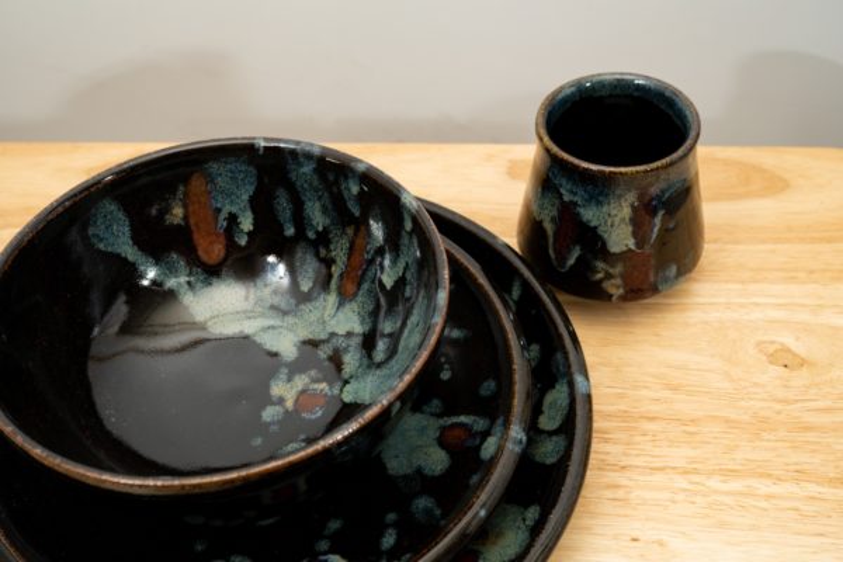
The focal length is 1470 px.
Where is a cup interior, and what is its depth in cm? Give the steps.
Position in the image: (618, 120)
Edges: (540, 118), (694, 121)
Size in the image = sqrt((694 - 540)^2 + (121 - 118)^2) = 154 px
Physical size: about 7.2 cm
Distance = focal length * physical size / size in the image = 1470 * 7.2 / 154 = 68.7 cm
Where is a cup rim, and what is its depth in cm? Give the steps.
Position in the image: (616, 79)
Edges: (536, 120), (698, 124)
Size in the image = sqrt((698 - 536)^2 + (124 - 120)^2) = 162 px
Physical size: about 7.3 cm
Distance = focal length * physical size / size in the image = 1470 * 7.3 / 162 = 66.2 cm
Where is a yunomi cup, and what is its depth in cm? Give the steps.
Position in the image: (614, 188)
Edges: (606, 298), (623, 73)
Size in the image = sqrt((623 - 606)^2 + (298 - 73)^2) = 226 px
Physical size: about 10.2 cm
Distance = focal length * physical size / size in the image = 1470 * 10.2 / 226 = 66.3 cm
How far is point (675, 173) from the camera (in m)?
0.638
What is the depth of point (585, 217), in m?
0.651
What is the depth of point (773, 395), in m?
0.667
